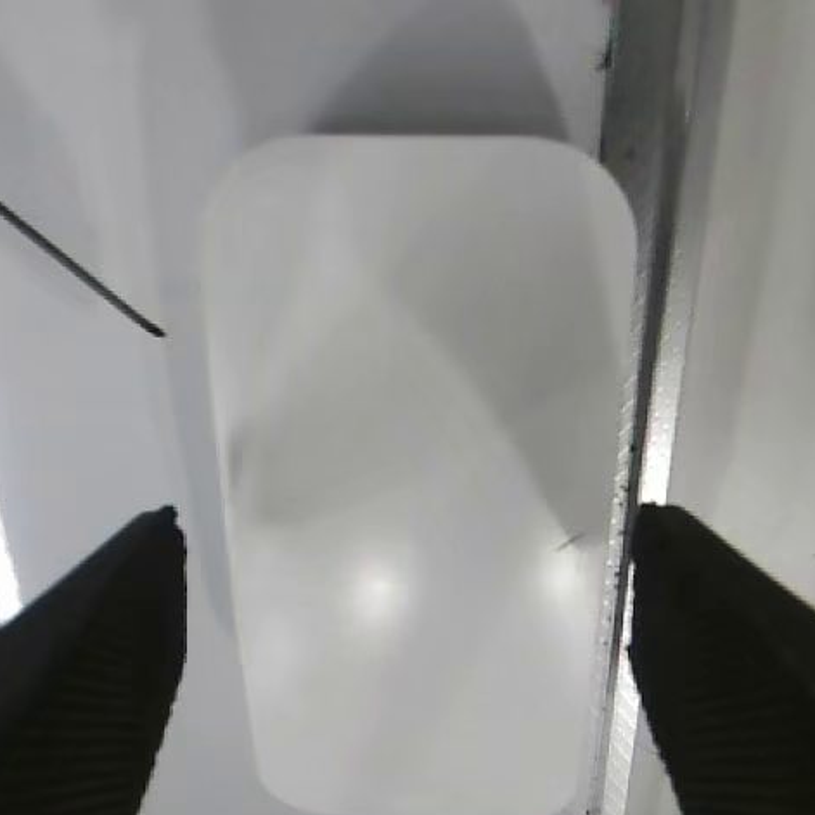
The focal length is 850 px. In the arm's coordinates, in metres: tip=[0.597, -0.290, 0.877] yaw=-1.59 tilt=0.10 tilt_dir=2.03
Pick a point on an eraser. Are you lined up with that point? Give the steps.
Eraser: at (419, 469)
Spot straight below the gripper: (412, 480)
Gap right in the image ~ 0.001 m
Gap up in the image ~ 0.002 m
Image right, in the arm's axes = (cos(yaw), sin(yaw)) = (cos(-1.59), sin(-1.59)) = (-0.019, -1.000)
Image up, in the arm's axes = (-sin(yaw), cos(yaw)) = (1.000, -0.019)
Move = gap right * image right + gap up * image up = 0.001 * (-0.019, -1.000) + 0.002 * (1.000, -0.019) = (0.002, -0.001) m
Target = tip + move = (0.597, -0.290) + (0.002, -0.001) = (0.599, -0.291) m
Distance to move = sqrt(0.002**2 + (-0.001)**2) = 0.002 m
Lined up (within 0.02 m)? 0.002 < 0.02, so yes
